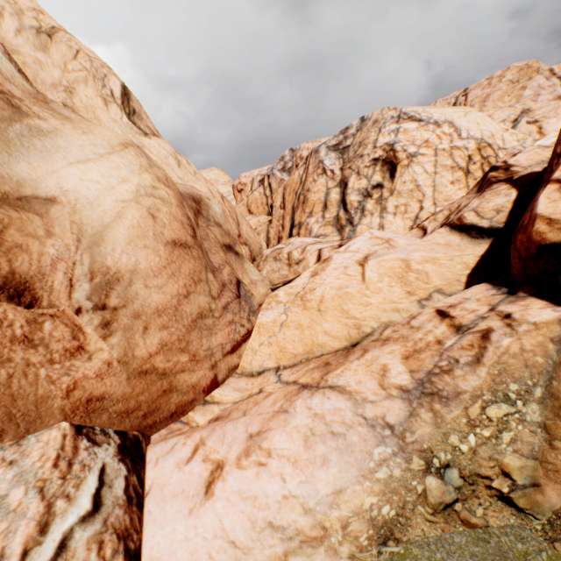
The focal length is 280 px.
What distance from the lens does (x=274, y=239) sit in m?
31.2

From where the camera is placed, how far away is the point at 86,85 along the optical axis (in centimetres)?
1189

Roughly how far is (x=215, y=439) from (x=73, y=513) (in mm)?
2632

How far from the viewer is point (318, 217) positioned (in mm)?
23000

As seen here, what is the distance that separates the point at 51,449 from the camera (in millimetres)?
4750

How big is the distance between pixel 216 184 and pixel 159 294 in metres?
51.2

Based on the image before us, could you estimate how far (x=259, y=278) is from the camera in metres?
11.9

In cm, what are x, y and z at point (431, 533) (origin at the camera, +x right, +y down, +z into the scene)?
(271, 453, 503)

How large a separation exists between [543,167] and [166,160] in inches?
585

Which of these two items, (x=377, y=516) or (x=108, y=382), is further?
(x=108, y=382)

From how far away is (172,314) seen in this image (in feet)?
21.7

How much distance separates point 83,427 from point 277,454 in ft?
12.6

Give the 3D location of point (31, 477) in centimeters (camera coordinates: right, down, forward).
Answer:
(-382, 302, 431)

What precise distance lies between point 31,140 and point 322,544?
30.4 feet

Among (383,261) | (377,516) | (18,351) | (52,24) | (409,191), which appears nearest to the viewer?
(18,351)

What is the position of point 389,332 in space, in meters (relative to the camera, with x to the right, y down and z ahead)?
(2.88, 1.38, 7.41)

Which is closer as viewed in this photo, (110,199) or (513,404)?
(513,404)

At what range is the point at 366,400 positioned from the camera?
577 centimetres

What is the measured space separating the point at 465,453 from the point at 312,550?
3097 millimetres

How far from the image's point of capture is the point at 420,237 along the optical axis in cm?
1291

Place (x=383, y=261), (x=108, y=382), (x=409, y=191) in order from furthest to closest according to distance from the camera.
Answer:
(x=409, y=191) > (x=383, y=261) > (x=108, y=382)

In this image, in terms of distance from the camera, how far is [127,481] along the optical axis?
523 centimetres

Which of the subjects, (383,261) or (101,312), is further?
(383,261)
